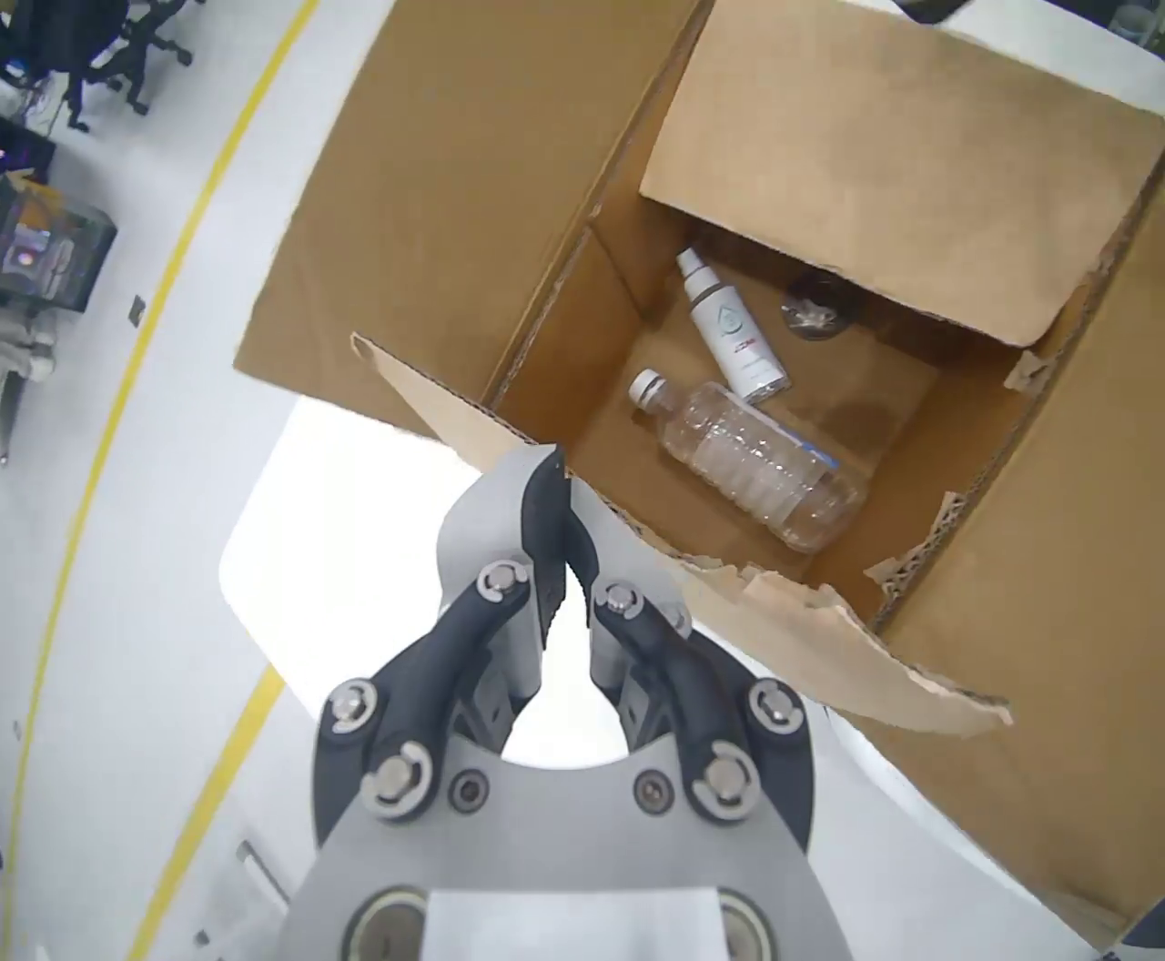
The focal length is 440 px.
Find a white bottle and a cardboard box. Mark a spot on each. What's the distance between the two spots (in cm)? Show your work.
White bottle: at (730, 331), depth ≈ 32.4 cm
Cardboard box: at (475, 225), depth ≈ 21.4 cm
Offset in the image plane ≈ 16.9 cm
Depth offset = 32.4 - 21.4 = 11.0 cm
Straight-line distance = √(offset in the image plane² + depth offset²) = √(16.9² + 11.0²) = 20.2 cm
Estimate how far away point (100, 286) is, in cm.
188.1
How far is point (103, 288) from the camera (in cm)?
187.1
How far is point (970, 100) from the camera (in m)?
0.179
